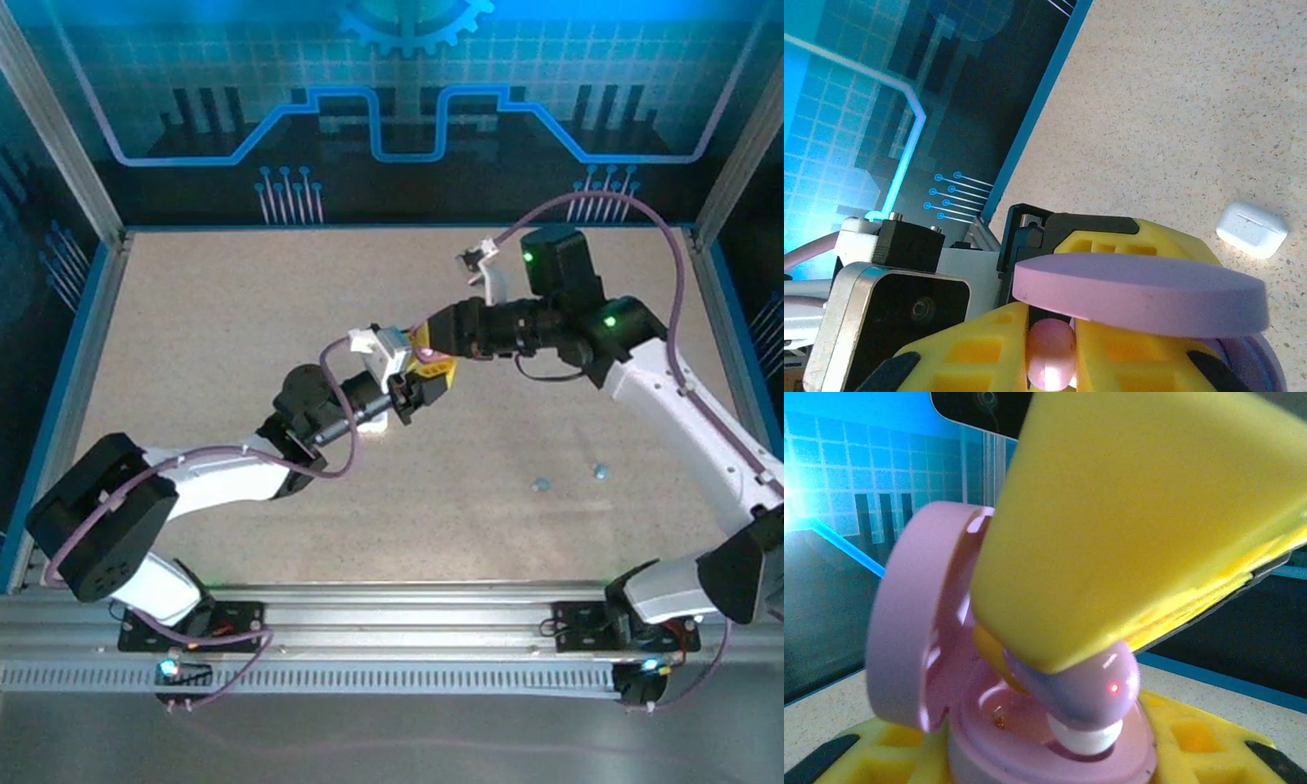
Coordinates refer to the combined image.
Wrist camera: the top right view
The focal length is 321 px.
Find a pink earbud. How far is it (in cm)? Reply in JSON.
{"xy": [1050, 353], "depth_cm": 8.0}
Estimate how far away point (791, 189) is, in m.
0.598
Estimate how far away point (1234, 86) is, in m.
0.377
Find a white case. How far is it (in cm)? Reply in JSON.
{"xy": [1251, 230], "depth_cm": 30.8}
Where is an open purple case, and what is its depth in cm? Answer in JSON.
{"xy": [1140, 294], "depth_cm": 5.6}
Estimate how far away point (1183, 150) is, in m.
0.410
